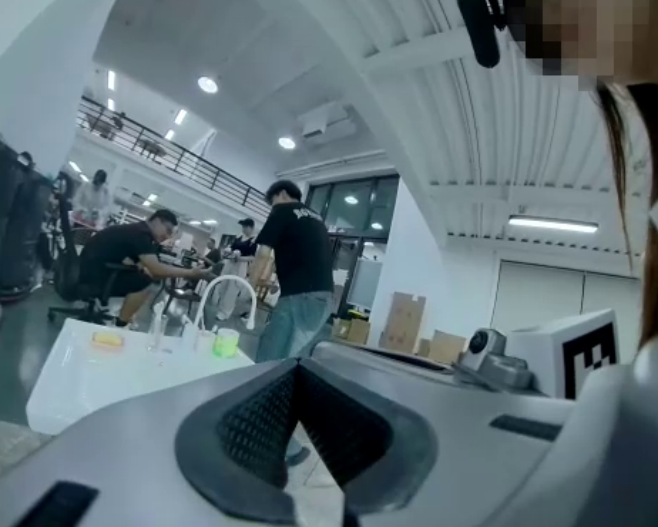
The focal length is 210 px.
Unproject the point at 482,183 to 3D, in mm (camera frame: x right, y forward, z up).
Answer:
(1918, 2341, 953)

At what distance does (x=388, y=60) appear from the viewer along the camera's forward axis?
1139 mm

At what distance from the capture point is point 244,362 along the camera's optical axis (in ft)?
2.647

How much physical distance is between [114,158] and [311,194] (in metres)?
6.022

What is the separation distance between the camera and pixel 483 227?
343.8 cm

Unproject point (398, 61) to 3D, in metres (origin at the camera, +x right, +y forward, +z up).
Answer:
(0.525, 1.117, 1.350)

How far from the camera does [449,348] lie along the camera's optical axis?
3.738 metres

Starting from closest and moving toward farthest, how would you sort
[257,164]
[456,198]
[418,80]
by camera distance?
1. [418,80]
2. [456,198]
3. [257,164]

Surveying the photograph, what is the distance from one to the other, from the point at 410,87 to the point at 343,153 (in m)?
5.088

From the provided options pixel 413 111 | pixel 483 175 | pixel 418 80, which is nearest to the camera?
pixel 418 80

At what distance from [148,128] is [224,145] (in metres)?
2.350

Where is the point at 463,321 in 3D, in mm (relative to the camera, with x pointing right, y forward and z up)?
(2543, 3782, -1088)

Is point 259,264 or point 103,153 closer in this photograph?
point 259,264

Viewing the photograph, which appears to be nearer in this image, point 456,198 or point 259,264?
point 259,264

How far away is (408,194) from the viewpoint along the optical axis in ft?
16.444

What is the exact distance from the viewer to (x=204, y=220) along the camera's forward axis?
5.757 metres

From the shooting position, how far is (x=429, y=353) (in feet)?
12.755

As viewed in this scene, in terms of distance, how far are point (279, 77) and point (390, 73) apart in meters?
4.631

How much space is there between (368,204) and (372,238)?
1090 mm

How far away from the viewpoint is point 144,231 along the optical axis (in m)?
1.155

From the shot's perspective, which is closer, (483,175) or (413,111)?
(413,111)

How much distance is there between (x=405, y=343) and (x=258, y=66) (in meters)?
6.982

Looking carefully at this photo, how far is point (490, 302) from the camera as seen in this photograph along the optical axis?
360.0 cm
